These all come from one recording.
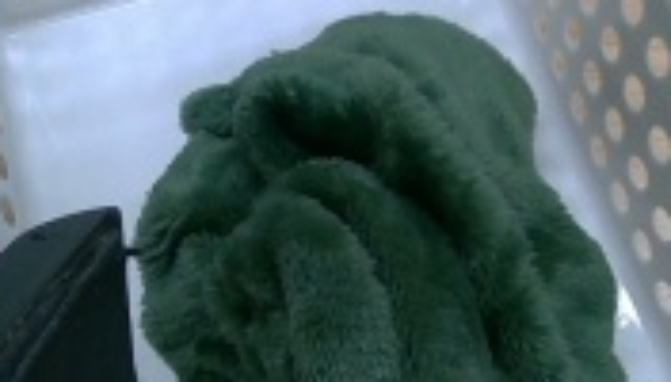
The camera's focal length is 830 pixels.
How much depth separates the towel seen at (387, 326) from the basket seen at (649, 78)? The basket seen at (649, 78) is farther by 6 cm.
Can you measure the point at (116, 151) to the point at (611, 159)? ~14 cm
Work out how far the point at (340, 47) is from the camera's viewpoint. Close to 20 cm.
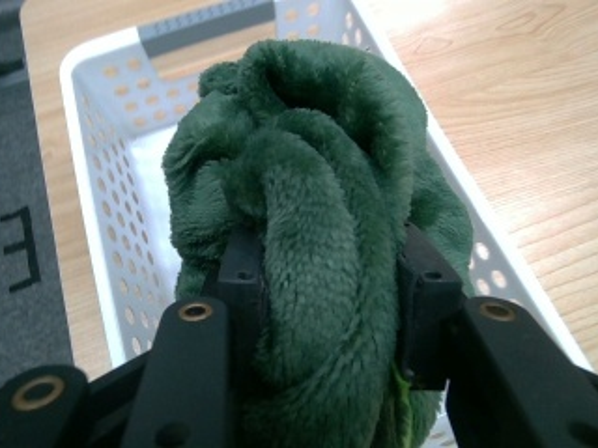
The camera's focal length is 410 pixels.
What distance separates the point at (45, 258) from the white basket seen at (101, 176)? They're about 81 cm apart.
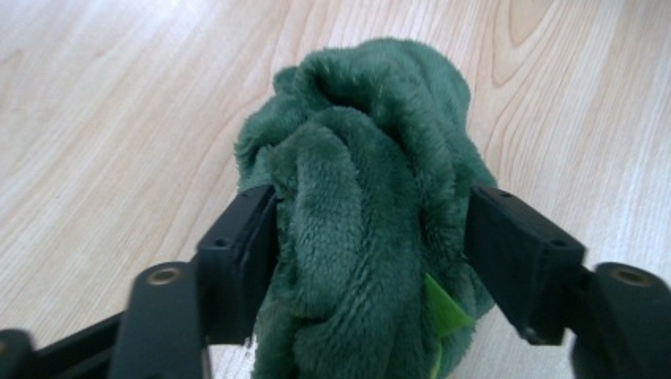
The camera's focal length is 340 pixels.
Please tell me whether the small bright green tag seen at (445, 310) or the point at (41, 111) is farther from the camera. The farther one is the point at (41, 111).
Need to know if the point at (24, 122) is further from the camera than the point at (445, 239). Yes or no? Yes
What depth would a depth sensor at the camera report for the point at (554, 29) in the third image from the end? Roughly 23 cm.
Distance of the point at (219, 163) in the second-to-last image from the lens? Somewhere near 9 cm.
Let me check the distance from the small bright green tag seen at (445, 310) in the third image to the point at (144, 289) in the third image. approx 7 cm
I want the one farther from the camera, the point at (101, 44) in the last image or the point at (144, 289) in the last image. The farther one is the point at (101, 44) in the last image.
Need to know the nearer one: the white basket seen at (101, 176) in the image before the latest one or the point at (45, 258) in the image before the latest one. The white basket seen at (101, 176) in the image before the latest one is nearer.
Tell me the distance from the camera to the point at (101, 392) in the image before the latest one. Roughly 6 cm from the viewpoint.
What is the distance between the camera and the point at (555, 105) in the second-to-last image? Close to 29 cm.
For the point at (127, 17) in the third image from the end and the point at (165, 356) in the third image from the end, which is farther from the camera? the point at (127, 17) in the third image from the end
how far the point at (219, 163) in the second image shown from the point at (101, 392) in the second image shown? About 5 cm.
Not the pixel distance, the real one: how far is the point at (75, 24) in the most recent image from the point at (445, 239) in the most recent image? approx 26 cm
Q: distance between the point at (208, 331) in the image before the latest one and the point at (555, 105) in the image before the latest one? It's about 32 cm.
